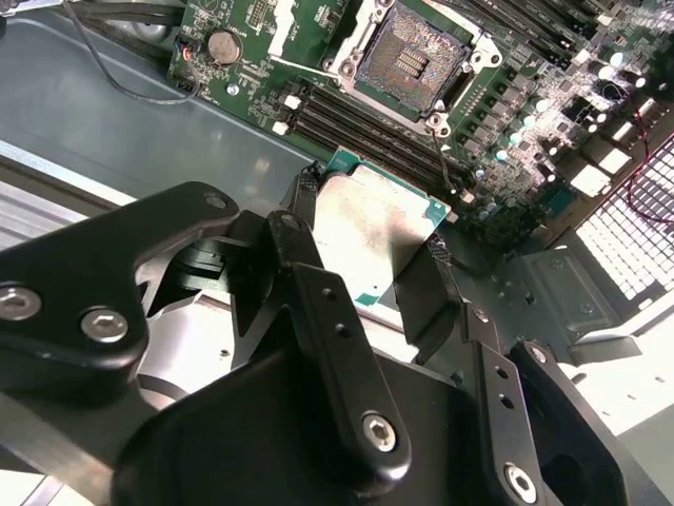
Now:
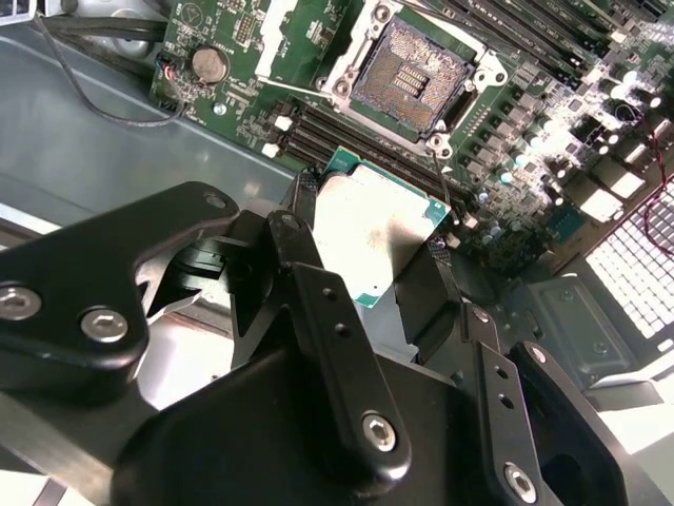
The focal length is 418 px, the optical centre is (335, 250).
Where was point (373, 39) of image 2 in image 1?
[376, 23]
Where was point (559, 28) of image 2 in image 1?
[550, 12]
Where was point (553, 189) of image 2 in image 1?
[546, 166]
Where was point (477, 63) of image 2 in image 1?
[474, 46]
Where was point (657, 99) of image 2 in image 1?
[642, 79]
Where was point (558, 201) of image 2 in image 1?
[550, 178]
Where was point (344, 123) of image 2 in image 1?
[349, 103]
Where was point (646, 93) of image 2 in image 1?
[632, 74]
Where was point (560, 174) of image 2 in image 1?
[552, 152]
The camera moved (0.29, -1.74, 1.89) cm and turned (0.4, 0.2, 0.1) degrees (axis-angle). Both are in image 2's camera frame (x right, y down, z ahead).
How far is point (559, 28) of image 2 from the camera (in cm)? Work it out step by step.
Same point in image 1: (550, 12)
Lens distortion: small
With the camera's turn undone = (550, 12) rotated by (-0.4, -0.2, -0.1) degrees = (547, 16)
Disparity in x = 547 − 559 = -12 px
Pixels from centre = 547 − 335 = 212 px
Depth = (focal length × move right − pixels from centre × move ahead) / disparity = (418 × 0.29 − 212 × 1.89) / (-12) = (121.22 − 400.68) / (-12) = -279.46 / (-12) = 23.3 cm
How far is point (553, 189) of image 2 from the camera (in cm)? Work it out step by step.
Same point in image 1: (546, 166)
Lens distortion: small
With the camera's turn undone = (546, 166) rotated by (-0.4, -0.2, -0.1) degrees = (544, 169)
Disparity in y = 169 − 189 = -20 px
Pixels from centre = 169 − 250 = -81 px
Depth = (focal length × move down − pixels from centre × move ahead) / disparity = (418 × (-1.74) − (-81) × 1.89) / (-20) = (-727.32 − (-153.09)) / (-20) = -574.23 / (-20) = 28.7 cm
